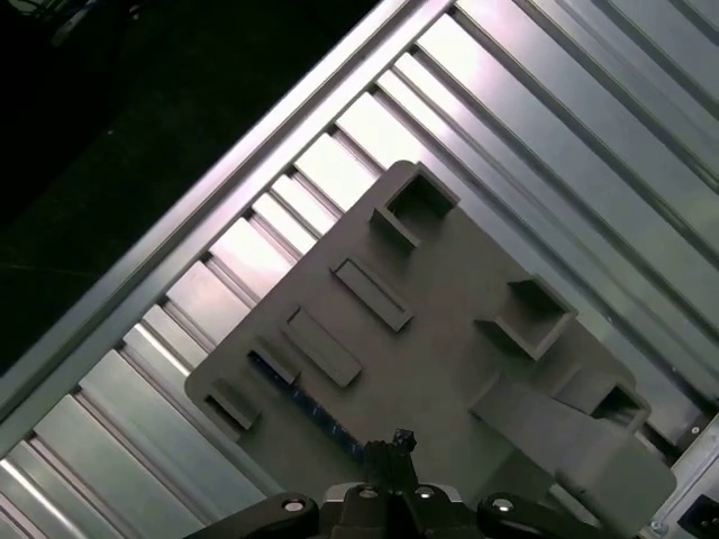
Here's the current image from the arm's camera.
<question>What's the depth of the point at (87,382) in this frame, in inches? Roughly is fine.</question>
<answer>Estimated at 11 in.</answer>
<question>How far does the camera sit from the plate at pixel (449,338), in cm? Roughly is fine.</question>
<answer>About 29 cm.</answer>
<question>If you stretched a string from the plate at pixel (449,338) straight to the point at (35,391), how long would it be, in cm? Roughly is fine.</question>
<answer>Roughly 27 cm.</answer>
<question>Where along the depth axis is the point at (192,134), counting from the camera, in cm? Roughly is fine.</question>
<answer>About 109 cm from the camera.</answer>
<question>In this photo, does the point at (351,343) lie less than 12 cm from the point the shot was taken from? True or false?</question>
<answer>False.</answer>
